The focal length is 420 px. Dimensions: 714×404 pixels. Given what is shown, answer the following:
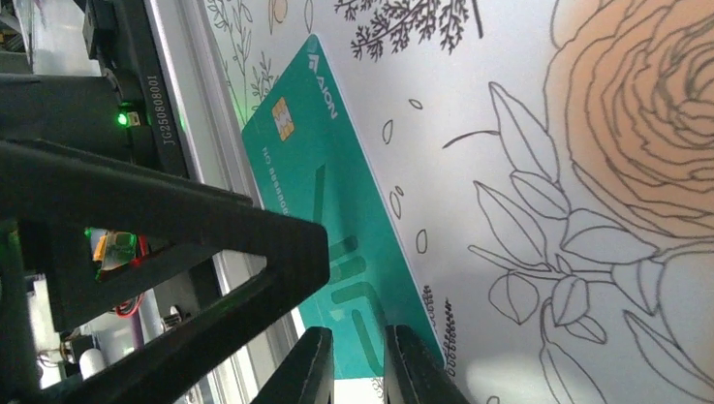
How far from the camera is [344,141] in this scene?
0.335 feet

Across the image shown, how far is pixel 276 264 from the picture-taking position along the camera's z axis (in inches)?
3.71

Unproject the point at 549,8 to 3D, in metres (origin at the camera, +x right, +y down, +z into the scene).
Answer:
(0.028, -0.029, 0.061)

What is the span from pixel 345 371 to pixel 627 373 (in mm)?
75

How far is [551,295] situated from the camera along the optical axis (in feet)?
0.223

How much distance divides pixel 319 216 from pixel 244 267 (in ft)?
0.241

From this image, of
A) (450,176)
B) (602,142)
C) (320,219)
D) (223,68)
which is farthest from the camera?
(223,68)

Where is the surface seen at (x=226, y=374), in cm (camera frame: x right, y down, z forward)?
(-6.0, 7.9, 19.0)

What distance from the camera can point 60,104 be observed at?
0.542 ft

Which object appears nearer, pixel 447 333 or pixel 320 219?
pixel 447 333

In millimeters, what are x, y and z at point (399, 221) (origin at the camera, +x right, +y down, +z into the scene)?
(9, 4, 92)

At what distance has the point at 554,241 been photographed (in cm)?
6.6

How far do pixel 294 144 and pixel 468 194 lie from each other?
59 mm

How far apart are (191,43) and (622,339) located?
17.7cm

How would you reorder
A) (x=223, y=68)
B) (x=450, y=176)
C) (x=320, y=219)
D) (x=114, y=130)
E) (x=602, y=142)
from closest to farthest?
(x=602, y=142), (x=450, y=176), (x=320, y=219), (x=223, y=68), (x=114, y=130)

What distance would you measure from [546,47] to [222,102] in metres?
0.123

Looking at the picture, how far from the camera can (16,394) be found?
66 mm

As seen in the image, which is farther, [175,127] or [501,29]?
[175,127]

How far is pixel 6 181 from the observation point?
6.1 cm

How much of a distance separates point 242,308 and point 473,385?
5.0cm

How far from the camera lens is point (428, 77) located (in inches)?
3.14

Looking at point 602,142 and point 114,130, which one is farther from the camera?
point 114,130

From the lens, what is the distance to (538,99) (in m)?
0.065
